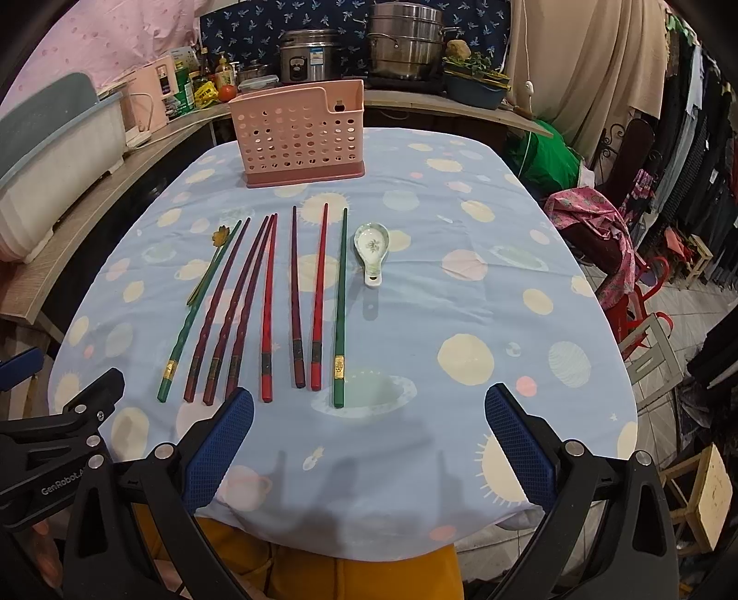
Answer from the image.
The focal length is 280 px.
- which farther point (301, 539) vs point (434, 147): point (434, 147)
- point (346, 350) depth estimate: 22.4 cm
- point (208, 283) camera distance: 26.5 cm
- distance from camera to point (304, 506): 15.1 cm
